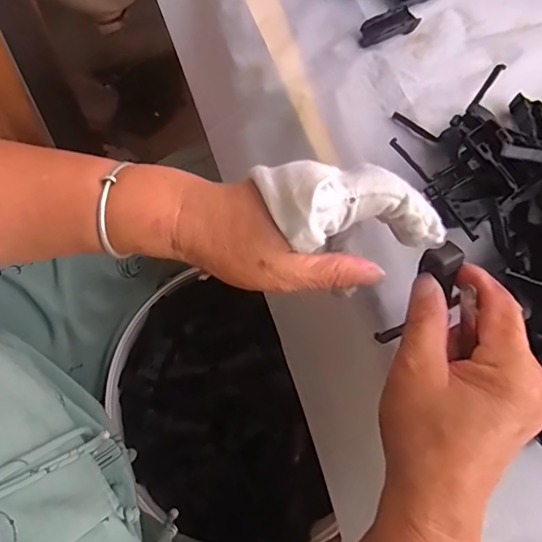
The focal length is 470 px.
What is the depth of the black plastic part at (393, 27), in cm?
37.4
